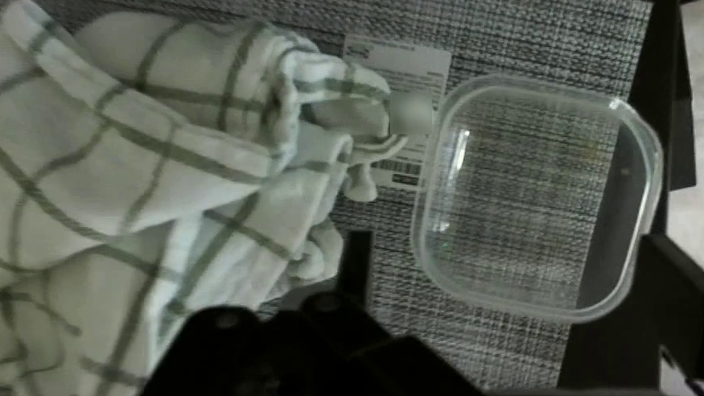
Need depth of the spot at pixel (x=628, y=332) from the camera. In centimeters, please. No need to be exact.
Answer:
26
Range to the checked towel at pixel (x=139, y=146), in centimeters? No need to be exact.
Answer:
20
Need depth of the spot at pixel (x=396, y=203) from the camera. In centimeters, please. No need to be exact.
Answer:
26
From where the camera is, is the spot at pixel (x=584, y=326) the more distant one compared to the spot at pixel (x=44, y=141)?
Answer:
Yes.
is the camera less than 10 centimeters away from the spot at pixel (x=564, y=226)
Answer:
No.
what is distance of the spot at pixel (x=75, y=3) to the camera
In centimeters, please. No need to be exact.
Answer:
25
